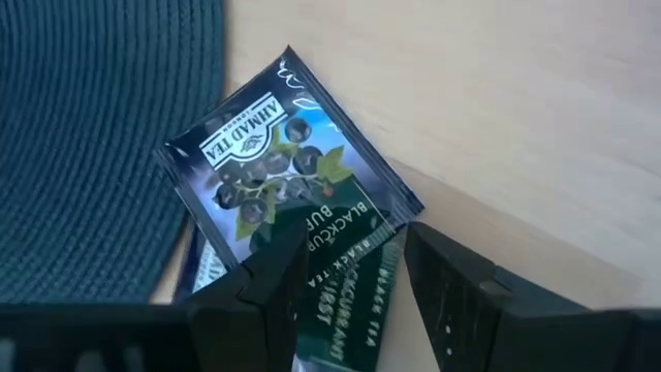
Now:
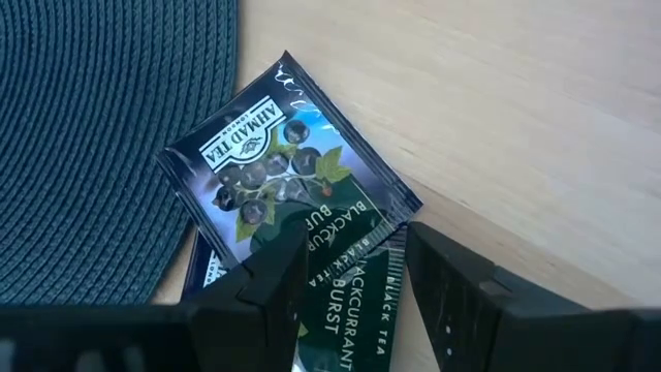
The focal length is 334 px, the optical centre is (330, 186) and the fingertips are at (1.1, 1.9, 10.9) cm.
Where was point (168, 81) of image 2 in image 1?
[155, 71]
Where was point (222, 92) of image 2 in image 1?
[211, 80]
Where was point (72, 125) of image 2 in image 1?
[60, 122]
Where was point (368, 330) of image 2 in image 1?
[359, 321]
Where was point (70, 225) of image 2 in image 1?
[65, 223]
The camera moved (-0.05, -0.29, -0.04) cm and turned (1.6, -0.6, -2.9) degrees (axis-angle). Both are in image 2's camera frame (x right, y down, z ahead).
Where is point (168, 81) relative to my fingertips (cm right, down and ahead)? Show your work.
Same point in image 1: (155, 71)
Lens distortion: small
With the camera's turn undone = (155, 71) rotated by (-1.6, 0.6, 2.9) degrees = (167, 73)
Disparity in y = 73 − 81 = -8 px, too small to triangulate
Depth ≈ 13.9 cm
Right of the camera = (x − centre x) × depth / focal length = (168 − 330) × 13.9 / 334 = -6.7 cm
Down from the camera = (y − centre y) × depth / focal length = (81 − 186) × 13.9 / 334 = -4.4 cm
From the fingertips = (right, down, depth) − fingertips = (-6.7, -4.4, 13.9) − (1.1, 1.9, 10.9) = (-7.8, -6.3, 3.0) cm
Is that point where the fingertips would close? no
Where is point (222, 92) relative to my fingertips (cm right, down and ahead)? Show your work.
Same point in image 1: (211, 80)
Lens distortion: small
With the camera's turn undone = (211, 80) rotated by (-1.6, 0.6, 2.9) degrees = (221, 85)
Disparity in y = 85 − 92 = -7 px, too small to triangulate
Depth ≈ 13.2 cm
Right of the camera = (x − centre x) × depth / focal length = (222 − 330) × 13.2 / 334 = -4.3 cm
Down from the camera = (y − centre y) × depth / focal length = (92 − 186) × 13.2 / 334 = -3.7 cm
From the fingertips = (right, down, depth) − fingertips = (-4.3, -3.7, 13.2) − (1.1, 1.9, 10.9) = (-5.4, -5.6, 2.3) cm
Is that point where the fingertips would close? no
